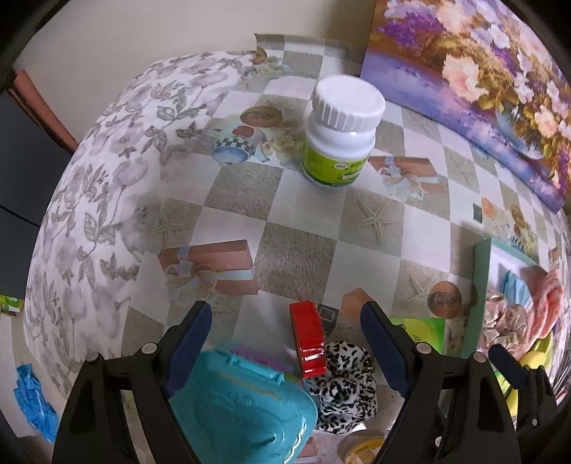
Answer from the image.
Input: distance camera the white pill bottle @ x=339, y=132
No need to be exact.
Output: In this image, the depth of the white pill bottle @ x=339, y=132 is roughly 132 mm.
Input: I'm wondering how far the teal plastic case @ x=243, y=410 is from the red tape roll @ x=308, y=337. No need to be exact.
Output: The Euclidean distance from the red tape roll @ x=308, y=337 to the teal plastic case @ x=243, y=410 measures 61 mm.
Input: which one closer to camera, the teal plastic case @ x=243, y=410 or the red tape roll @ x=308, y=337?
Output: Comparing the teal plastic case @ x=243, y=410 and the red tape roll @ x=308, y=337, the smaller distance from the camera belongs to the teal plastic case.
Input: Distance of pixel x=172, y=101 from the lens? No need to be exact.
Output: Measured from the camera, pixel x=172, y=101 is 259 mm away.
